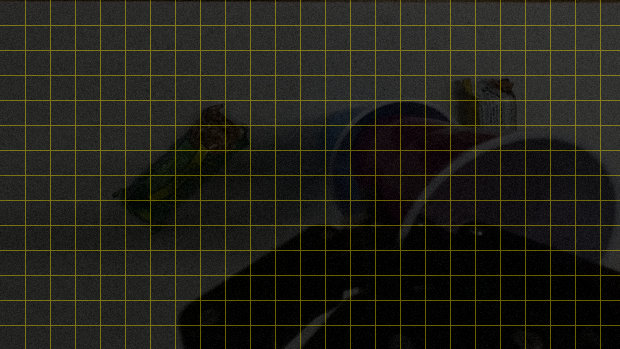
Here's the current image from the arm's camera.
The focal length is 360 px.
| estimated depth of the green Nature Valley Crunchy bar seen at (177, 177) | 0.296 meters |
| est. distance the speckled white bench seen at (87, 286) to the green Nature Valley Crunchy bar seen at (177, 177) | 0.151 meters |
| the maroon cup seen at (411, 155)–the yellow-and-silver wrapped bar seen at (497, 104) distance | 0.222 meters |
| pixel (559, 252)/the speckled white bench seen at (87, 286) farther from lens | The speckled white bench seen at (87, 286) |
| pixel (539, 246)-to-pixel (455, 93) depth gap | 0.224 meters |
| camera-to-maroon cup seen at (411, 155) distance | 0.147 meters |
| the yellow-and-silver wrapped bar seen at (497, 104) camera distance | 0.321 meters |
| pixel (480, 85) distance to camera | 0.333 meters |
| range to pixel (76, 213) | 0.316 meters |
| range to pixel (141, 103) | 0.300 meters |
